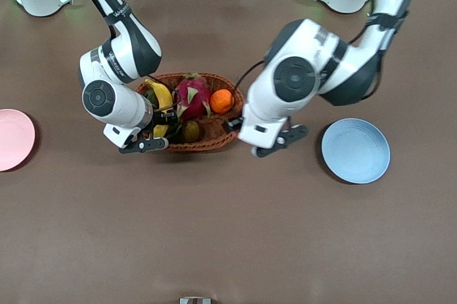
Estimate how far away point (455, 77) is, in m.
1.193
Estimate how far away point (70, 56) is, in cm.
123.8
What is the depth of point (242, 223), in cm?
103.3
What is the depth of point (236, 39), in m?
1.252
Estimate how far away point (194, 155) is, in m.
1.104
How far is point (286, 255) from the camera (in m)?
1.002
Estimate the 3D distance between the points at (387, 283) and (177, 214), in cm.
58.9
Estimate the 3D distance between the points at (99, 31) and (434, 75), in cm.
112.0
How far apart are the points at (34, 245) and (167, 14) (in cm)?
84.7
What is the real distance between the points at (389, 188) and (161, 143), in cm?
68.6
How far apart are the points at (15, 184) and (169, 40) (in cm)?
66.3
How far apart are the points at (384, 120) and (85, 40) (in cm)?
100.9
